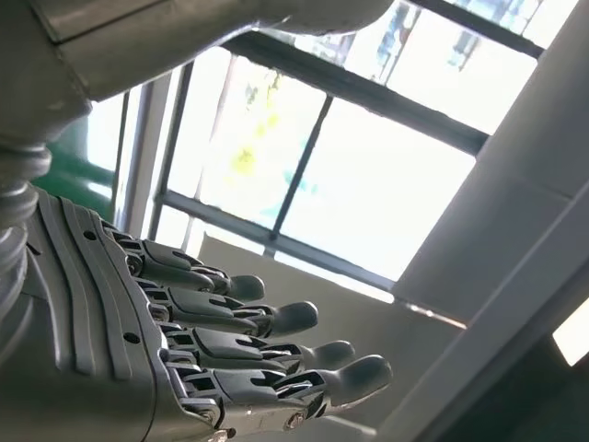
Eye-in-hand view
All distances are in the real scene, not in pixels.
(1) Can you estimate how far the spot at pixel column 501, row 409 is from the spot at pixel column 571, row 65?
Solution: They're about 259 centimetres apart.
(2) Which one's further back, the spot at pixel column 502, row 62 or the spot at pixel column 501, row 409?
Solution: the spot at pixel column 501, row 409
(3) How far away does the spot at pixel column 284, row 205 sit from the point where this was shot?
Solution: About 298 centimetres.
